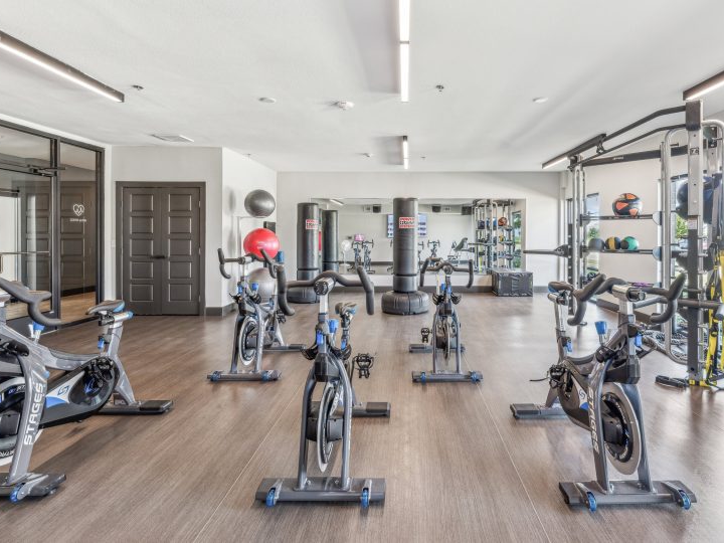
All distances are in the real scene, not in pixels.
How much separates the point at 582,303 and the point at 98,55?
424 cm

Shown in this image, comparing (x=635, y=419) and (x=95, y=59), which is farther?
(x=95, y=59)

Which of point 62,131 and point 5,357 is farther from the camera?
point 62,131

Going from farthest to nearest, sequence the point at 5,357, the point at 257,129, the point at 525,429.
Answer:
the point at 257,129
the point at 525,429
the point at 5,357

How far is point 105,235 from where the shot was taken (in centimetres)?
726

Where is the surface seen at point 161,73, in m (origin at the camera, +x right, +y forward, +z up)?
(-1.84, 4.13, 1.84)

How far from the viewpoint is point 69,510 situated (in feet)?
7.25

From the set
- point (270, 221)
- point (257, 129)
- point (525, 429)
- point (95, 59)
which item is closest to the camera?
point (525, 429)

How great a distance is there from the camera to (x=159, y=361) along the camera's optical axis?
478 cm

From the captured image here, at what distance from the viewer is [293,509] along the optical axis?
83.1 inches

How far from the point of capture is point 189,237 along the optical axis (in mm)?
7425

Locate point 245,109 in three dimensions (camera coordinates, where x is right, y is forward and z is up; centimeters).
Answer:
(-135, 515, 193)

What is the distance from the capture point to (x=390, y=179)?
32.5ft

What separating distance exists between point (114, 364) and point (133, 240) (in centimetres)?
507

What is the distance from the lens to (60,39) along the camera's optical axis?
11.4 feet

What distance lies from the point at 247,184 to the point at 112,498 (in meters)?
6.85

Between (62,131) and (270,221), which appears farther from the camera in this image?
(270,221)

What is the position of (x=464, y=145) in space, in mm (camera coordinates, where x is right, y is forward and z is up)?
(1725, 6863, 2103)

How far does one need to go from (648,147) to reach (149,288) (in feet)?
28.3

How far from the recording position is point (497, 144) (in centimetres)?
673

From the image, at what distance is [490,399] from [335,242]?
735 centimetres

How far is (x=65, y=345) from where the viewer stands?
5.61m

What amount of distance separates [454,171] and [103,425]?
330 inches
